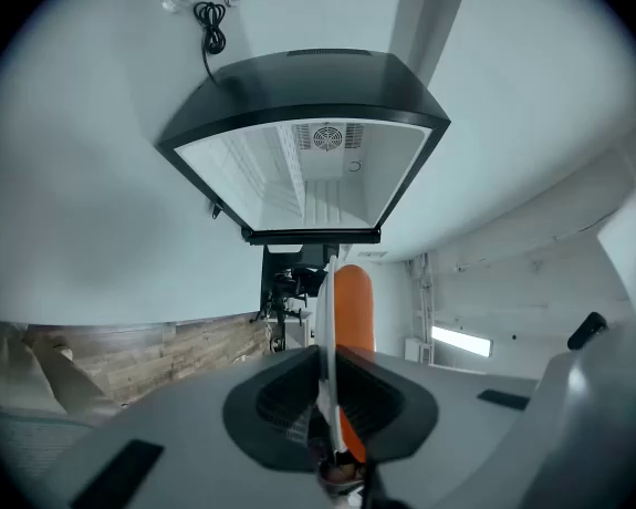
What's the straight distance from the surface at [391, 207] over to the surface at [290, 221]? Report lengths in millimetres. Estimated: 332mm.
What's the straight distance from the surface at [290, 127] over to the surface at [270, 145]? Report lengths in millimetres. Estimated: 217mm.
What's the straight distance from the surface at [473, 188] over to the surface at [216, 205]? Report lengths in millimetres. Estimated: 1475mm.
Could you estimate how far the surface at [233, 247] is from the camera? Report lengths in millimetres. The surface at [233, 247] sits about 564mm away.
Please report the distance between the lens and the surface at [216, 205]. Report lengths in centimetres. The surface at [216, 205] sits about 41.8cm away.
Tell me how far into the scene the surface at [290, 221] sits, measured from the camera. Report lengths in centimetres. Around 57.8cm.
